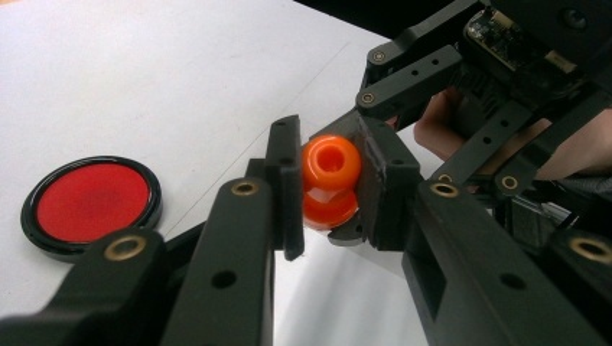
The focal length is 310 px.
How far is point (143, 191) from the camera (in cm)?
18.8
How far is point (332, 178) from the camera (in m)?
0.099
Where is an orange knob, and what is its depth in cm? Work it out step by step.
Location: (329, 154)
Edge pixels: (331, 136), (331, 227)
Apparent size = 227 − 136 = 91 px
Real size ≈ 3.1 cm
Depth = focal length × real size ÷ apparent size = 310 × 3.1 ÷ 91 = 10.6 cm
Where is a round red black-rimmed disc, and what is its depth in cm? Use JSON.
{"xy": [95, 198], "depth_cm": 17.9}
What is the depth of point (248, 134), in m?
0.259
